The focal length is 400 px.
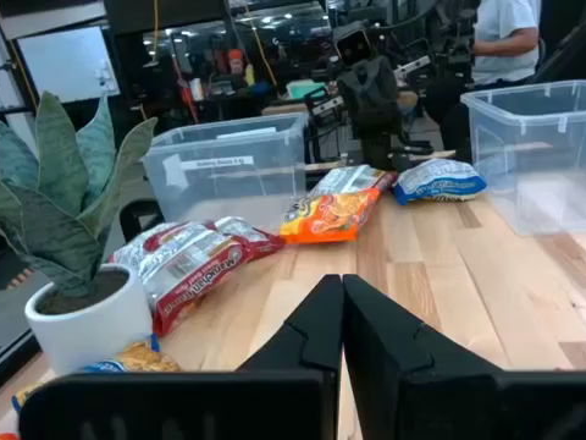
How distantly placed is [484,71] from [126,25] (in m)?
4.190

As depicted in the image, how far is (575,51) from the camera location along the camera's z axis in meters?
0.619

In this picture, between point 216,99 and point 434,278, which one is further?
point 216,99

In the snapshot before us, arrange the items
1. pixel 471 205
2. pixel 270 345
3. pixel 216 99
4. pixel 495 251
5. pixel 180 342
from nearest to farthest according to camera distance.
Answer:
pixel 270 345
pixel 180 342
pixel 495 251
pixel 471 205
pixel 216 99

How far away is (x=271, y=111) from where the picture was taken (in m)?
2.181

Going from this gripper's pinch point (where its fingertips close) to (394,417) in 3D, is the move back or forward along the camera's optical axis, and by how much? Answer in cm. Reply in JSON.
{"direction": "back", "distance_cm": 4.8}

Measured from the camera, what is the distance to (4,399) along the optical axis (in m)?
0.358

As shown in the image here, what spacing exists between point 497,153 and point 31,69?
6.045 m

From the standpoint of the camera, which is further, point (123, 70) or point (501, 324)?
point (123, 70)

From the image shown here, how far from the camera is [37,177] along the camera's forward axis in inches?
11.72

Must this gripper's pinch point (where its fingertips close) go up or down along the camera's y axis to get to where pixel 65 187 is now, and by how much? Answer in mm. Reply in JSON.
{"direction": "up", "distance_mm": 45}

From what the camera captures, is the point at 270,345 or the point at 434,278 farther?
the point at 434,278

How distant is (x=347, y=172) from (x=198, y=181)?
0.819 feet

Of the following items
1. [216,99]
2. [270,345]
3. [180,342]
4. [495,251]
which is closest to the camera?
[270,345]

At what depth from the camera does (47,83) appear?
16.594 feet

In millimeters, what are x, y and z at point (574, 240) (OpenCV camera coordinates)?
(333, 24, 455)

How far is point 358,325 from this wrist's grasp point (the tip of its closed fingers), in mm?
28

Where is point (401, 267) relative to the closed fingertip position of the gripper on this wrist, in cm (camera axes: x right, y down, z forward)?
(11.4, 3.5, 35.2)

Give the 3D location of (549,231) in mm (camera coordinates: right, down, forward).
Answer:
(315, 14, 473)

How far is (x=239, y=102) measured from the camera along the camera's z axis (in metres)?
3.881

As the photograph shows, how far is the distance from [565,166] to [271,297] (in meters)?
0.361

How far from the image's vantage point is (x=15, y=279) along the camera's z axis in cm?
259.9

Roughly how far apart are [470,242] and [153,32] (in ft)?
16.405

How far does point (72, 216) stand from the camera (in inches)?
11.26

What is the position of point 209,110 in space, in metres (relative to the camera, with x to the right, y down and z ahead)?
(-0.858, -1.124, 4.090)

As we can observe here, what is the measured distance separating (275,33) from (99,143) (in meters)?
4.505

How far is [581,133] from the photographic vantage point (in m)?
0.405
